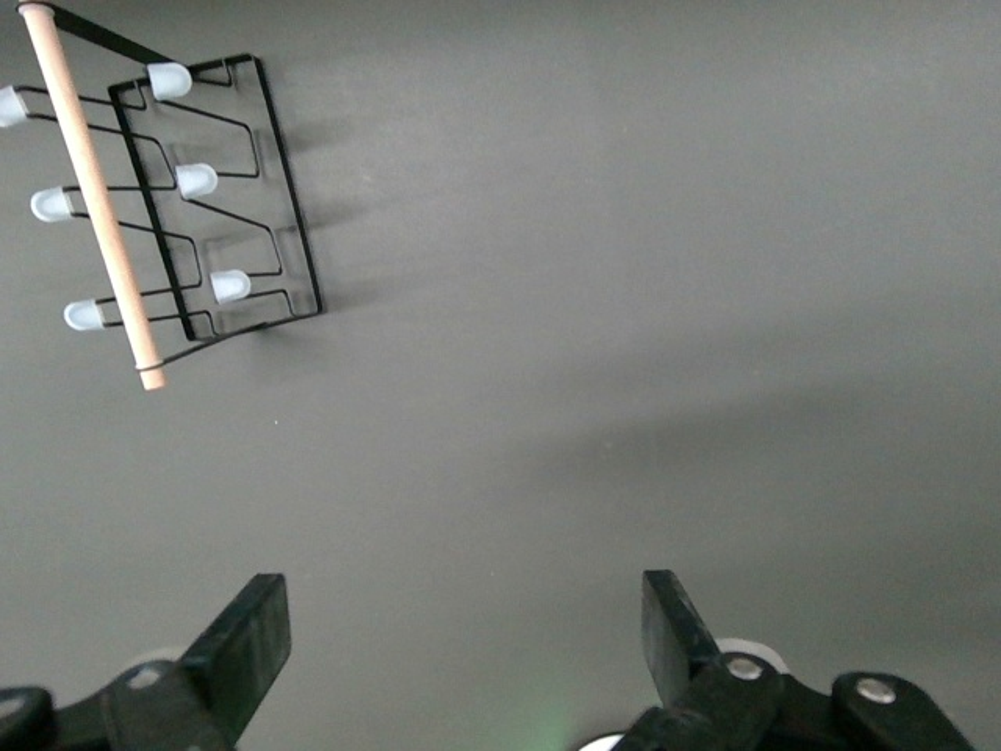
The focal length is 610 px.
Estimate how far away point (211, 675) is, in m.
0.12
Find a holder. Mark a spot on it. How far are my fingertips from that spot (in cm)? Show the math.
Where the fingertips would meet: at (467, 611), depth ≈ 16.4 cm
Holder: at (196, 179), depth ≈ 40.2 cm
Forward = object depth - fingertip depth = 40.2 - 16.4 = 23.8 cm
Right of the fingertips ≈ -19.6 cm
Down from the fingertips ≈ -19.8 cm
Straight-line distance = sqrt(forward^2 + right^2 + down^2) = sqrt(23.8^2 + (-19.6)^2 + (-19.8)^2) = 36.6 cm
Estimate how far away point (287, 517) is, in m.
0.62
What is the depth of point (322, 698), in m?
0.68
